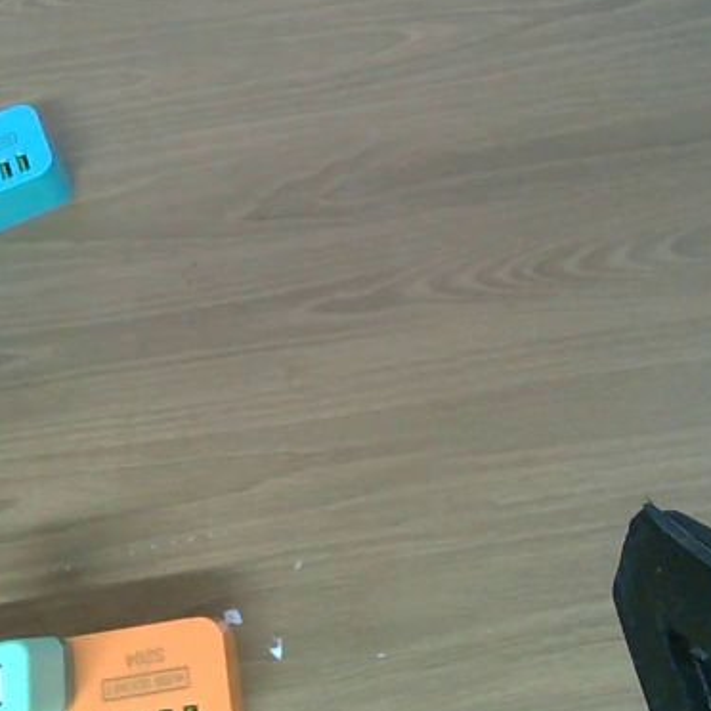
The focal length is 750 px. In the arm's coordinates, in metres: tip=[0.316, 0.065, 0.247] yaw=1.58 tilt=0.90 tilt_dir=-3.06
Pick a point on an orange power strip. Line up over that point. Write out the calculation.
Orange power strip: pixel (155, 687)
Going straight down, the gripper lands at: (333, 621)
Offset right in the image ≈ -0.065 m
Offset up in the image ≈ -0.022 m
Image right, in the arm's axes = (cos(yaw), sin(yaw)) = (cos(1.58), sin(1.58)) = (-0.009, 1.000)
Image up, in the arm's axes = (-sin(yaw), cos(yaw)) = (-1.000, -0.009)
Move = offset right × image right + offset up × image up = -0.065 × (-0.009, 1.000) + (-0.022) × (-1.000, -0.009) = (0.023, -0.065) m
Target = tip + move = (0.316, 0.065) + (0.023, -0.065) = (0.339, 0.000) m
Length of the move = √(0.023² + (-0.065)²) = 0.069 m
Already lined up (within 0.02 m)? 0.069 ≥ 0.02, so no
